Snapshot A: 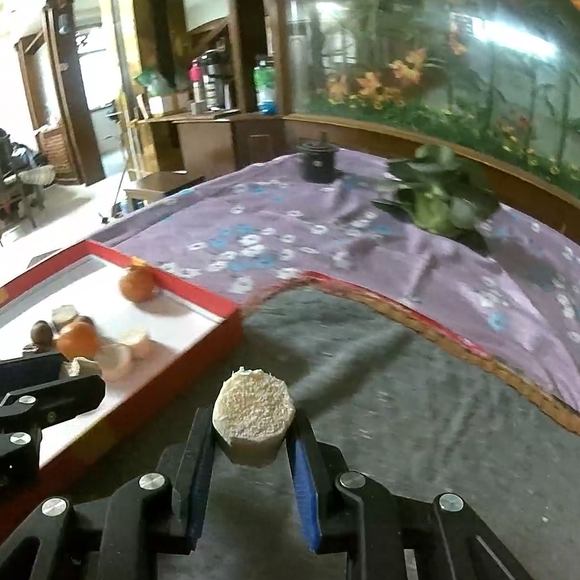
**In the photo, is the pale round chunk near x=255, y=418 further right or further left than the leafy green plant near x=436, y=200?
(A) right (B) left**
B

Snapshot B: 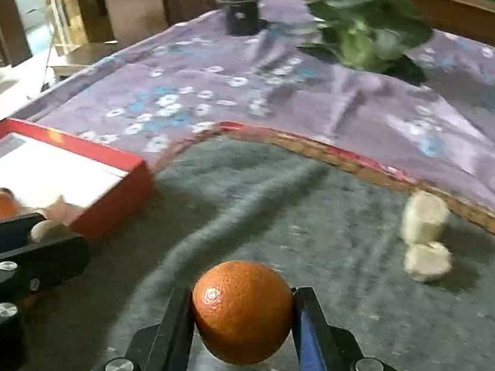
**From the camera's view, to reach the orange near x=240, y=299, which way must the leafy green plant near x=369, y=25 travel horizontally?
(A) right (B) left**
B

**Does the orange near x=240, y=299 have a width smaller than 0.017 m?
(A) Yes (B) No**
B

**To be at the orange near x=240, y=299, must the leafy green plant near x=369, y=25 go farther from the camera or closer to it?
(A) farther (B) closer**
B

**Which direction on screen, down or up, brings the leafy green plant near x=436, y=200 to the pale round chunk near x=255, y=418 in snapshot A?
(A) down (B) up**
A

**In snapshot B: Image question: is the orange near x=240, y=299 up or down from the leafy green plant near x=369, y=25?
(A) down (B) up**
A

